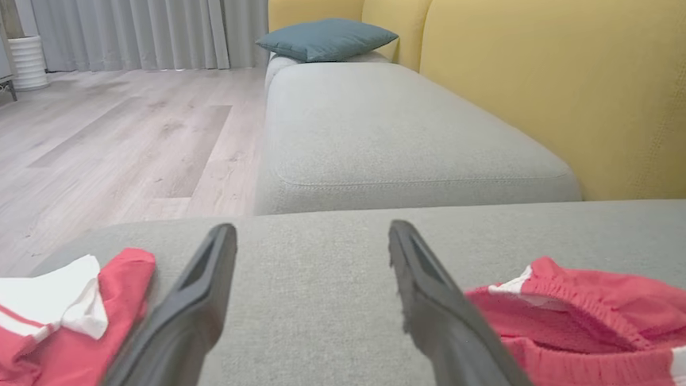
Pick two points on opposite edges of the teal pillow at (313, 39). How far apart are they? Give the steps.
Physical span: about 66.3 cm
Edges: (256, 42), (397, 37)
Span in pixels = sqrt((397 - 256)^2 + (42 - 37)^2) = 141 px
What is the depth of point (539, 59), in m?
0.832
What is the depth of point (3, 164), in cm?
158.1
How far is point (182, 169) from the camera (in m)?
1.524
